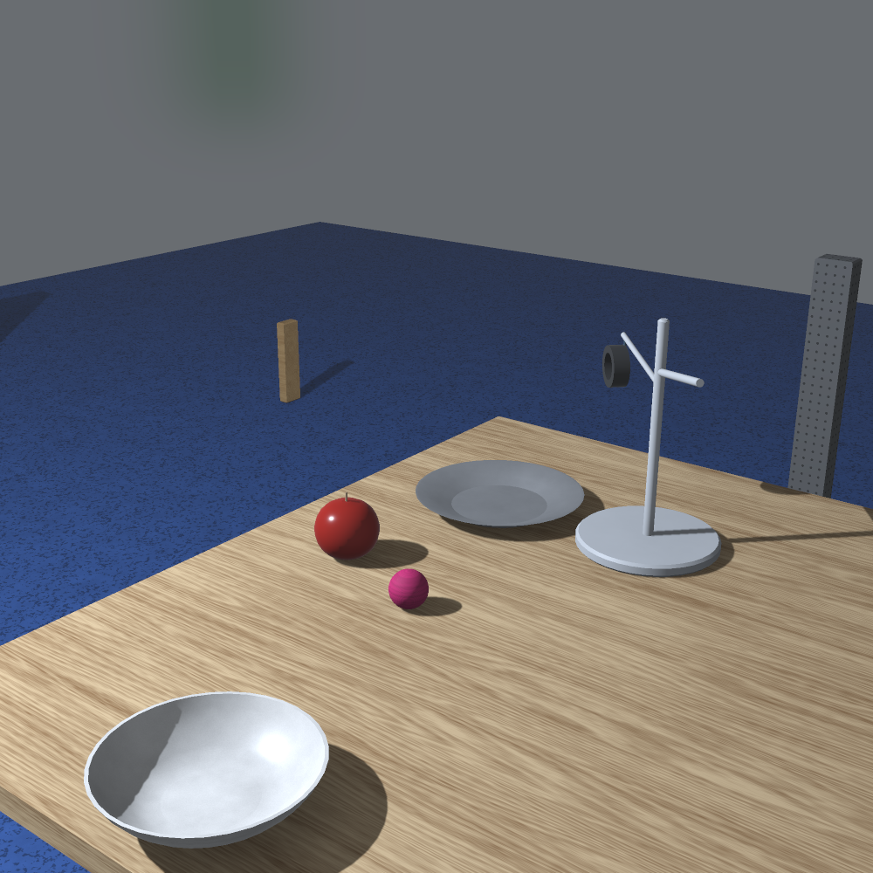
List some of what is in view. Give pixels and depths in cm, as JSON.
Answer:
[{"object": "plate", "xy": [499, 493], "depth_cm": 141.9}]

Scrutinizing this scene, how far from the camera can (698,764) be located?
923 millimetres

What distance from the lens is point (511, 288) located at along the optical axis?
224.46 inches

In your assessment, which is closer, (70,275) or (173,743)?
(173,743)

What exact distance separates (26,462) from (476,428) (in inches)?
89.98

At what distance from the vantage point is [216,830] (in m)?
0.84

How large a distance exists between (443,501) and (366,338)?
11.506 feet

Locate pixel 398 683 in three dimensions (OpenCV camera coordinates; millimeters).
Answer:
(-33, 218, 1030)

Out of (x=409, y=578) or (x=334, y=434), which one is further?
(x=334, y=434)

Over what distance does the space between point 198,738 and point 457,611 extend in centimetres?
31.4

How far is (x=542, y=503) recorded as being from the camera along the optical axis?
139.3 centimetres

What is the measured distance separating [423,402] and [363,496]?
265.8cm

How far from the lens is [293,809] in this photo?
818mm

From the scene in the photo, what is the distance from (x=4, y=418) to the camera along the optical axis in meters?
3.90

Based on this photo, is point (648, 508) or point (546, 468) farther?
point (546, 468)

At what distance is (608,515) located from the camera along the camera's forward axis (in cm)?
133.6

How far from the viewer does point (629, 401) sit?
4099mm

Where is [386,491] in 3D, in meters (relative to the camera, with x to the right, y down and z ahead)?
(-0.062, 0.067, 1.435)
